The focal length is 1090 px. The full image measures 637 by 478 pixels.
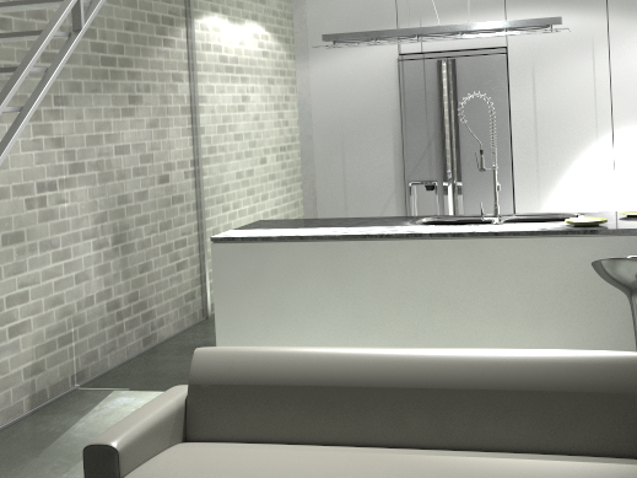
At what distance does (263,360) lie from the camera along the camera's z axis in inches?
173

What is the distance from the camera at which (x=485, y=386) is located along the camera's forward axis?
13.5 feet

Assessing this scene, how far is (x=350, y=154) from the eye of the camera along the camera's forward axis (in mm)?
7852

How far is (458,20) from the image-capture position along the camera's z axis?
296 inches

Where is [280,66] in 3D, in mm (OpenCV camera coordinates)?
(-303, -1365, 8575)

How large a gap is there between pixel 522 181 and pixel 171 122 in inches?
108

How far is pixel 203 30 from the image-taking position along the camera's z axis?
8710mm

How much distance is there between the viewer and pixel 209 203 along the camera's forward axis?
29.1ft

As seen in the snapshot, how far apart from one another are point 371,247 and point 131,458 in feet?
7.59

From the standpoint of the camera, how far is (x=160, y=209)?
323 inches

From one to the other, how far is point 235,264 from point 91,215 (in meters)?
1.44

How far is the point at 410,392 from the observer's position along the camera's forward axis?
4196 millimetres

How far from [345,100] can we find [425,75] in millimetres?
612

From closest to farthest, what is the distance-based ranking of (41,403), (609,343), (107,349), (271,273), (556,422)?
1. (556,422)
2. (609,343)
3. (271,273)
4. (41,403)
5. (107,349)

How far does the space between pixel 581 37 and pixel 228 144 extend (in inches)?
116

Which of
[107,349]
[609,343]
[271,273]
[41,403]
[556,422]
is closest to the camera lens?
[556,422]

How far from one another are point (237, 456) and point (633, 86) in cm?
440

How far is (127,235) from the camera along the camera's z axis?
7.65 m

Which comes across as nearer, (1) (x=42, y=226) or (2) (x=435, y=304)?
(2) (x=435, y=304)

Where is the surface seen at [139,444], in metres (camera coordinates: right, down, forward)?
(-0.65, 0.74, 4.02)

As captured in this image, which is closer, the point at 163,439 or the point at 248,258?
the point at 163,439

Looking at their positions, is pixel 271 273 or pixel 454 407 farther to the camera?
pixel 271 273

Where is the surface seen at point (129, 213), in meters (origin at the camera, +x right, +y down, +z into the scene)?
(-1.34, -0.18, 7.69)
